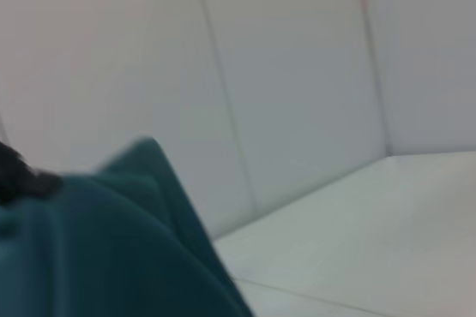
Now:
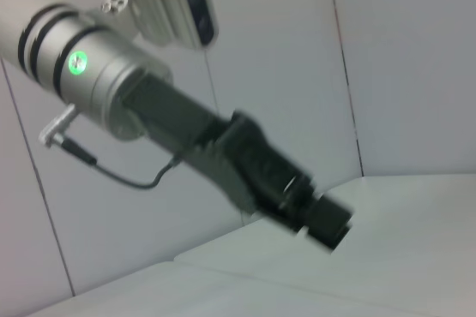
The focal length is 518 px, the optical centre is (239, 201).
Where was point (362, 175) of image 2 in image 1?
[389, 154]
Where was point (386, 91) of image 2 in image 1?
[414, 60]
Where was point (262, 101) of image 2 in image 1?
[275, 78]
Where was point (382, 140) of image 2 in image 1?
[411, 115]
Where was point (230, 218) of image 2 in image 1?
[243, 212]
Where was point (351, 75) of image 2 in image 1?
[373, 44]
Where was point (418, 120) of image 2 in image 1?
[452, 91]
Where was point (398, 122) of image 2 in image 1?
[429, 94]
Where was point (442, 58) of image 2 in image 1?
out of view
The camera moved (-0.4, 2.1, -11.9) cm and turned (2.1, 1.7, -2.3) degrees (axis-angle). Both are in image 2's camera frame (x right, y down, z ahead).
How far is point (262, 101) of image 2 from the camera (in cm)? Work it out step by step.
Match in image 1: (275, 78)
Lens distortion: small
Without the rotation = (275, 78) rotated by (-2.1, -1.7, 2.3) degrees = (264, 99)
Shift in x = 264 − 262 = 2 px, too small to triangulate
Depth ≈ 117.1 cm
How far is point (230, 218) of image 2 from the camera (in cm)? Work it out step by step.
Match in image 1: (243, 212)
Lens distortion: small
Without the rotation = (243, 212) rotated by (-2.1, -1.7, 2.3) degrees = (227, 231)
Shift in y = 231 − 218 = 13 px
Pixels from centre = 231 − 201 = 30 px
Depth = (focal length × move down − pixels from centre × move ahead) ÷ shift = (518 × 2.1 − 30 × (-11.9)) ÷ 13 = (1087.8 − (-357)) ÷ 13 = 1444.8 ÷ 13 = 111.1 cm
